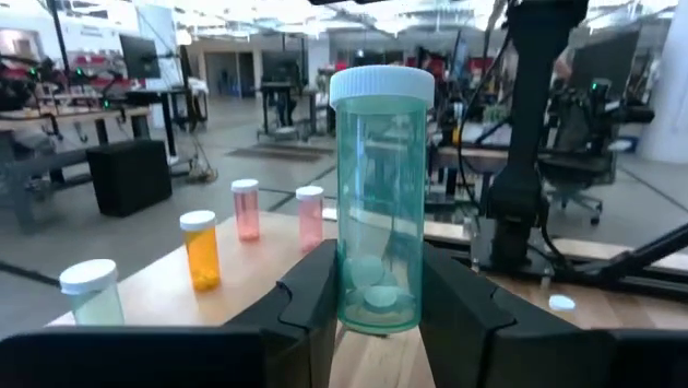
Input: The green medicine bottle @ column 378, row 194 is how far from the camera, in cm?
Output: 8.9 cm
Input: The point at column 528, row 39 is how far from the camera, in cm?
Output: 49.7 cm
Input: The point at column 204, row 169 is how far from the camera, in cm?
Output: 405.5 cm
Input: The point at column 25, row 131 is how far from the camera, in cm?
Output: 295.6 cm
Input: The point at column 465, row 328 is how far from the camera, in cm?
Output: 6.7 cm
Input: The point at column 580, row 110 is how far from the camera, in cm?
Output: 149.1 cm
